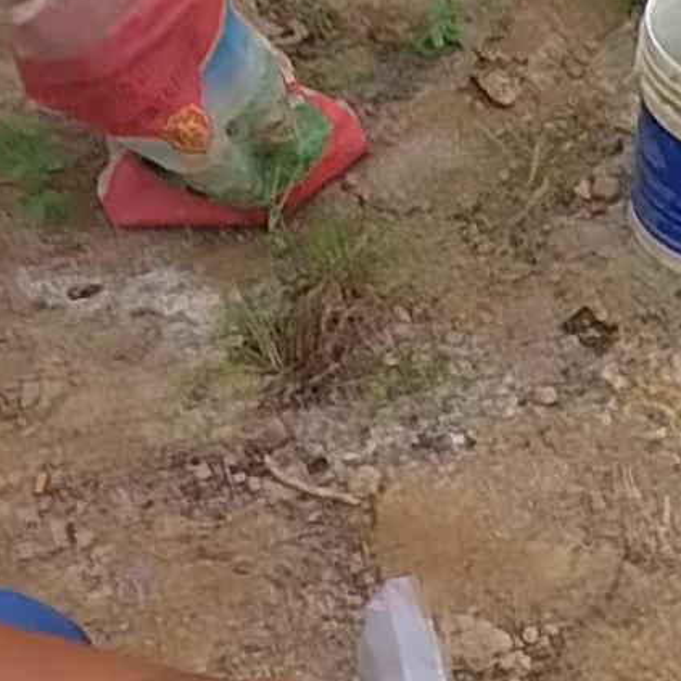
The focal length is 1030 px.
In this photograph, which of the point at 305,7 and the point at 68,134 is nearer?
the point at 68,134

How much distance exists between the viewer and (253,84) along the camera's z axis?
1.104 meters

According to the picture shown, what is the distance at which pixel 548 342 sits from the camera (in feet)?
3.625

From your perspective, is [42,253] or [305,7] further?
[305,7]

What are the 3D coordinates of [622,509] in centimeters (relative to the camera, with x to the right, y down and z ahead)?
(27.6, 16.5, 99.2)

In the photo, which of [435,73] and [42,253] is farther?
[435,73]

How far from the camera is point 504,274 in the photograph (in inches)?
46.60

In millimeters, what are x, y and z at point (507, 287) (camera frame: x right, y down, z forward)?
(192, -61, 1168)

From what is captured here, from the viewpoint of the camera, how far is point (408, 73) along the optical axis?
1349mm

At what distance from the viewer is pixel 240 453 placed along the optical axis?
1.059 metres

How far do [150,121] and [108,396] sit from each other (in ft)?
0.961

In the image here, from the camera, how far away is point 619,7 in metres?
1.367

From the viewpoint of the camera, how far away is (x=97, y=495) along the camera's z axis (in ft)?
3.389

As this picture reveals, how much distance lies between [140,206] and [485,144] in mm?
425

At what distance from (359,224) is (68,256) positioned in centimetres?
33.9

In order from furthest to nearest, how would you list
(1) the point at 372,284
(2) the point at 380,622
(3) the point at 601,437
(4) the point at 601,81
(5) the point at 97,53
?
(4) the point at 601,81
(1) the point at 372,284
(3) the point at 601,437
(5) the point at 97,53
(2) the point at 380,622

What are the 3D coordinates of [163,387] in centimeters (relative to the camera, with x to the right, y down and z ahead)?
(-18.8, 5.0, 110.6)

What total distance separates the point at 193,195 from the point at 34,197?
0.590 ft

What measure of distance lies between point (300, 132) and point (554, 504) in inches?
19.77

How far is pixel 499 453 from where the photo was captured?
1.034 metres

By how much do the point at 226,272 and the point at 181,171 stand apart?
0.145m

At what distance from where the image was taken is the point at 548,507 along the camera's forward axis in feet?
3.272

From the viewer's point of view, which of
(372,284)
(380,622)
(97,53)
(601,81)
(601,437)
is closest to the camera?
(380,622)
